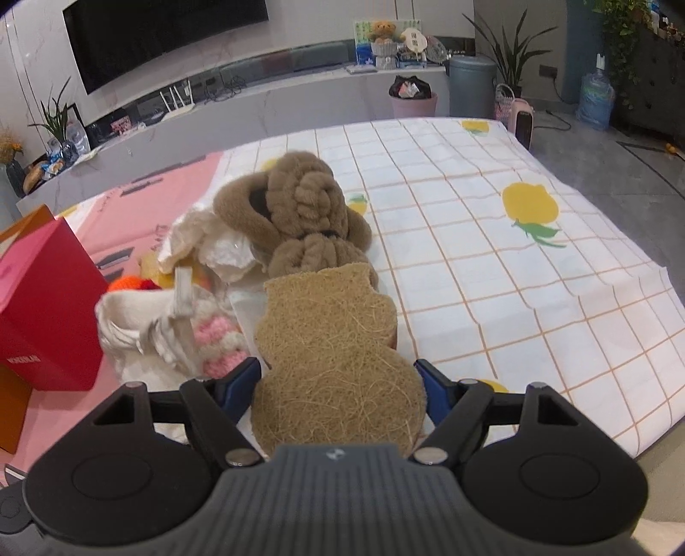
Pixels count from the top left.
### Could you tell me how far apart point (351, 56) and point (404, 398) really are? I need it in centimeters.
About 190.3 centimeters.

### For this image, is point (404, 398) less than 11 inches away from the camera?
Yes.

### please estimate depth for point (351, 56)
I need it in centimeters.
About 145.8 centimeters.

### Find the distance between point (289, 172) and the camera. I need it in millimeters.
About 237 millimeters.

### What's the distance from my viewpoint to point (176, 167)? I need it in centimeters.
About 50.6 centimeters.

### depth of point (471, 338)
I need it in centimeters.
About 21.2 centimeters.

